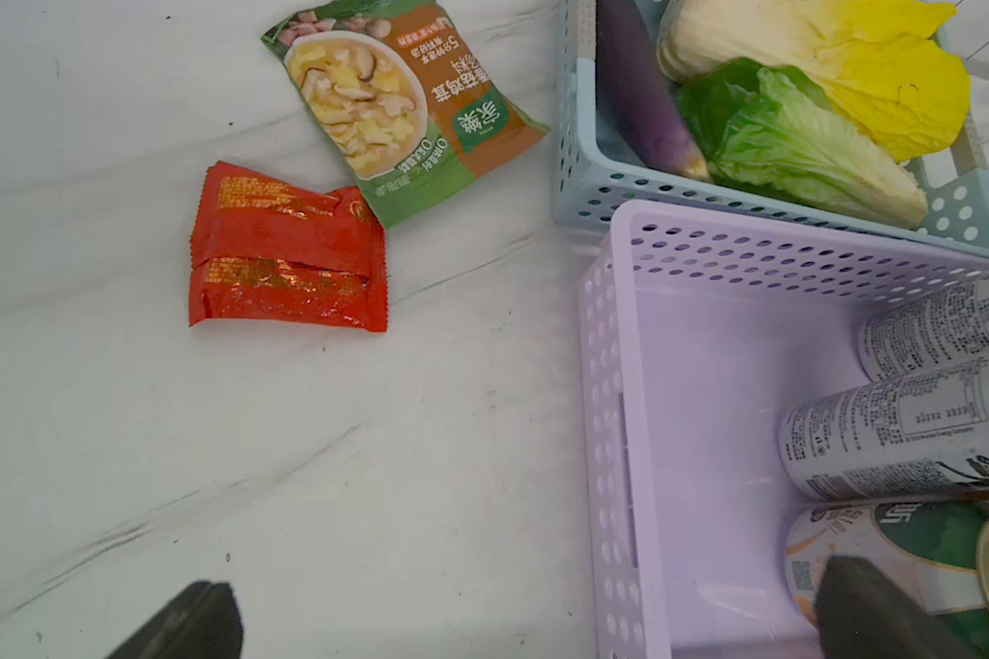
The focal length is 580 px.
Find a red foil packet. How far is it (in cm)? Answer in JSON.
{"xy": [284, 244], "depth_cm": 29.8}
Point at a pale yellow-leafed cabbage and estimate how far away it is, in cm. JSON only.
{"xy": [860, 42], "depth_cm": 38.8}
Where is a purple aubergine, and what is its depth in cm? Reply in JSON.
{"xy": [635, 97], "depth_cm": 36.0}
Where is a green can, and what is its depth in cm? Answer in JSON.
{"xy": [970, 558], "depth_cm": 24.0}
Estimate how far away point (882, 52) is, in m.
0.386
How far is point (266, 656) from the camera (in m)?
0.256
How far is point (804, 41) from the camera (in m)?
0.386
